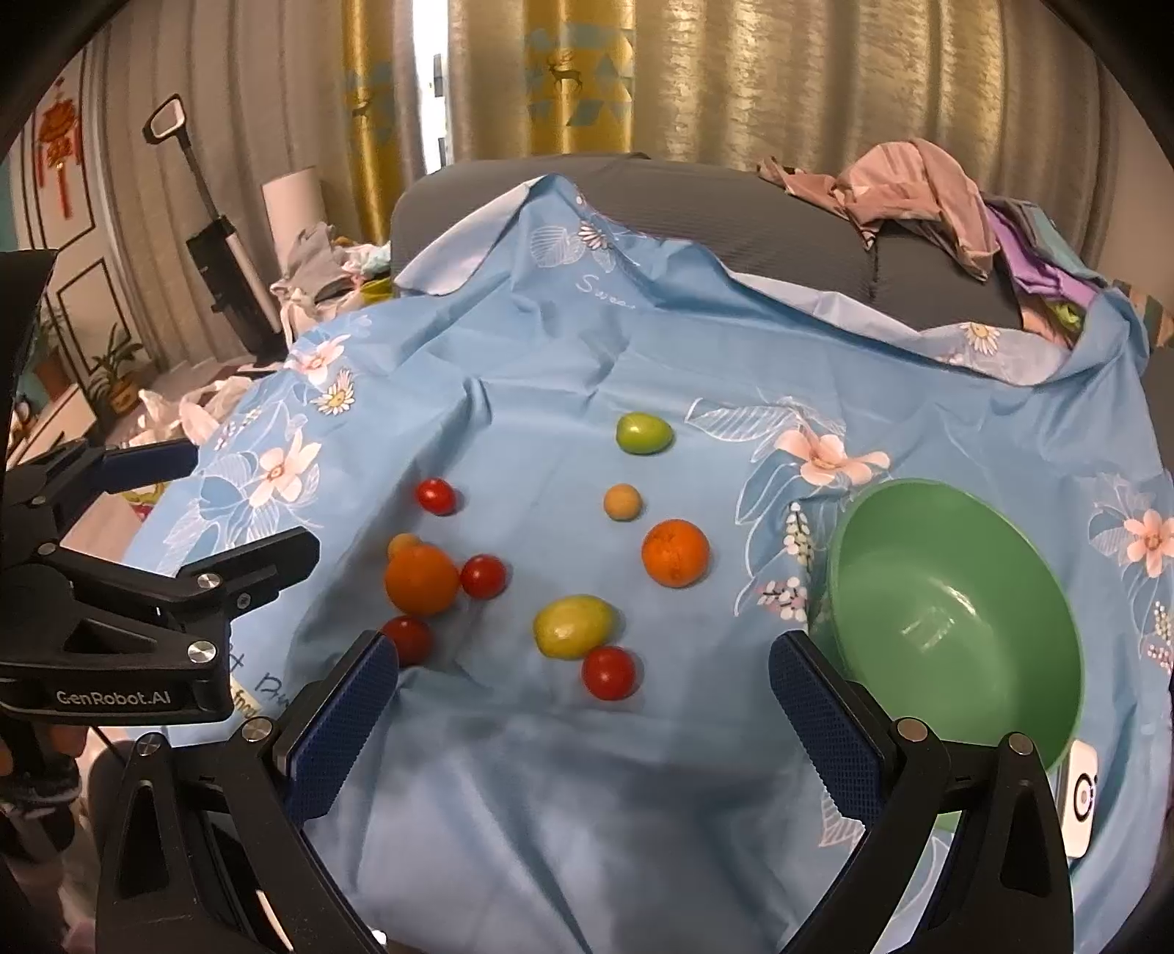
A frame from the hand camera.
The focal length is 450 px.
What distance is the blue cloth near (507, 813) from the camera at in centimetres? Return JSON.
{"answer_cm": 17.2}
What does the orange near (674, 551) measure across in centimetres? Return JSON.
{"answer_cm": 4.1}
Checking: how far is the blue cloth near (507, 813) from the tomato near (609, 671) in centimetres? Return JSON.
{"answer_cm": 8.9}
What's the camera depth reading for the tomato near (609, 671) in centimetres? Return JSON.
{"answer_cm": 21.9}
